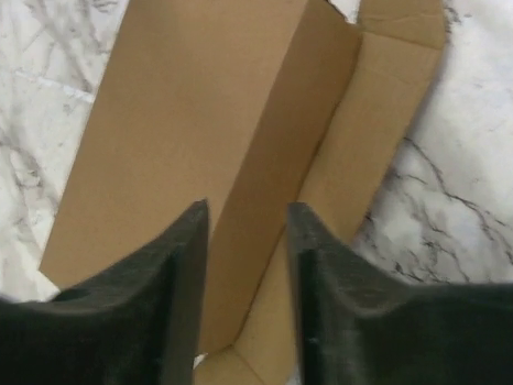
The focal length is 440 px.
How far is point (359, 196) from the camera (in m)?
0.192
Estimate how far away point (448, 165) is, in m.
0.192
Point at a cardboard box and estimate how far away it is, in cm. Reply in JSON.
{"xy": [241, 98], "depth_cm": 17.9}
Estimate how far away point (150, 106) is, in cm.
20.1
